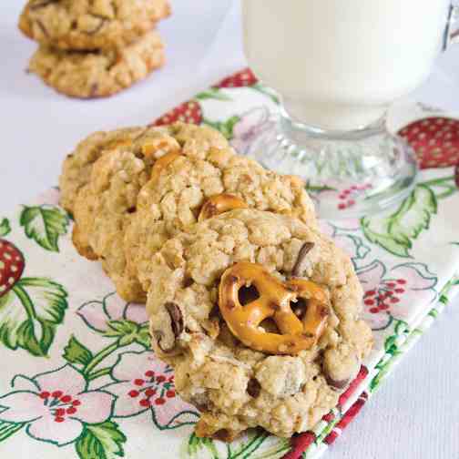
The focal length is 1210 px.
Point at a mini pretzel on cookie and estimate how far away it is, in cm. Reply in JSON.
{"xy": [272, 309], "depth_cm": 38.3}
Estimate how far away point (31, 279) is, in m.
0.461
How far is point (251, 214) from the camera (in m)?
0.410
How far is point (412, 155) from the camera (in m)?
0.536
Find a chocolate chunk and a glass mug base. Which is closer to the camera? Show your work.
Chocolate chunk: pixel (175, 318), depth ≈ 38.0 cm
Glass mug base: pixel (340, 165), depth ≈ 53.2 cm
Depths: 38.0 < 53.2
Answer: chocolate chunk
